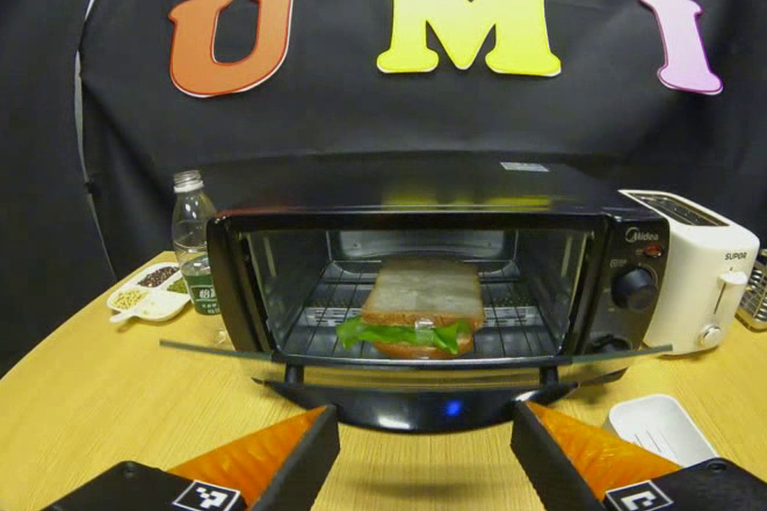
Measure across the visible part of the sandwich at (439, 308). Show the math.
Actual size ~ 9.8 cm
Edge pixels: (362, 308), (482, 308)
Size in pixels = 482 - 362 = 120 px
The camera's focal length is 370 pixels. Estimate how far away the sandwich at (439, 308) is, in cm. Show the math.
Depth = focal length * actual size / size in pixels = 370 * 9.8 / 120 = 30.2 cm
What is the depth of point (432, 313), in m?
0.291
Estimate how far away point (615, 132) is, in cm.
61.0
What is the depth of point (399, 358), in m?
0.295
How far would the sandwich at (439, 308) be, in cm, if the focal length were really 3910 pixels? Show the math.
Depth = focal length * actual size / size in pixels = 3910 * 9.8 / 120 = 319.3 cm
